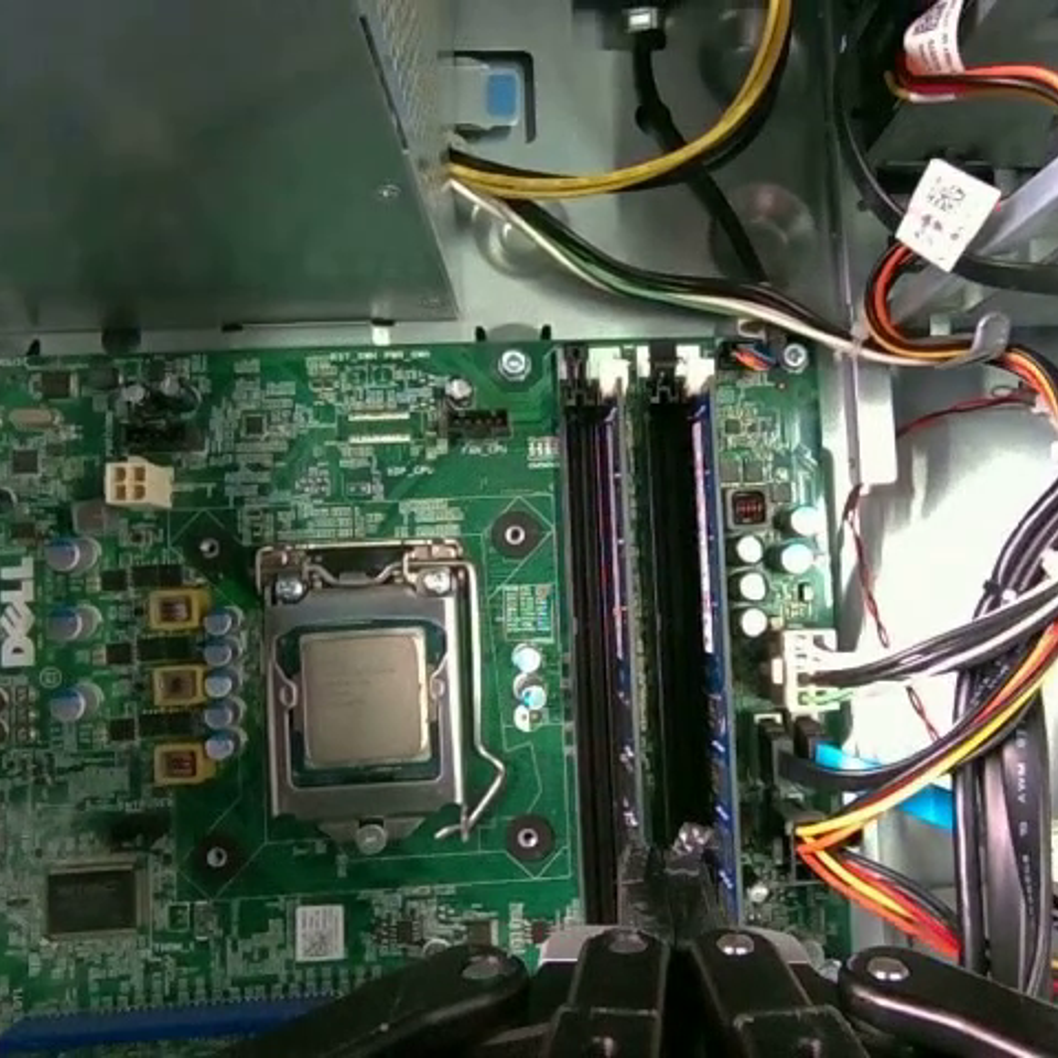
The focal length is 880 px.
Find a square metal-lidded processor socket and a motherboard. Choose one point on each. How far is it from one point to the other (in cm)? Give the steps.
Square metal-lidded processor socket: at (364, 677), depth ~ 21.1 cm
Motherboard: at (320, 660), depth ~ 21.1 cm
Offset across the image ~ 1.1 cm
Depth offset = 21.1 - 21.1 = 0.0 cm
Straight-line distance = sqrt(offset across the image**2 + depth offset**2) = sqrt(1.1**2 + 0.0**2) = 1.1 cm
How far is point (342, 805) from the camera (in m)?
0.209
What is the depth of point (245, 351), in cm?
22.0
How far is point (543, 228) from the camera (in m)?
0.215
